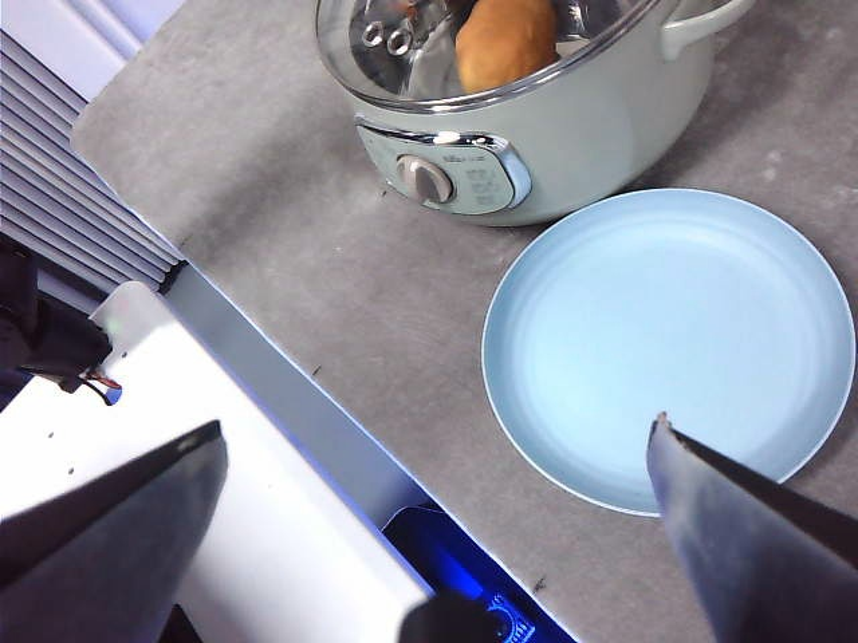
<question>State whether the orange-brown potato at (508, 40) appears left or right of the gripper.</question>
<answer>Right</answer>
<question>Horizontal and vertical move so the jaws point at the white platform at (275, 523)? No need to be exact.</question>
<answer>Left by 113 mm, down by 210 mm</answer>
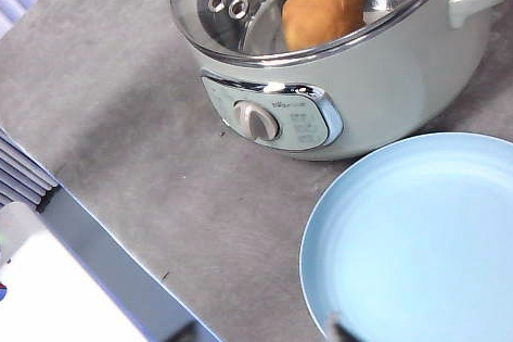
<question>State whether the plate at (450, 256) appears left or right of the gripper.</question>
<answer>Right</answer>
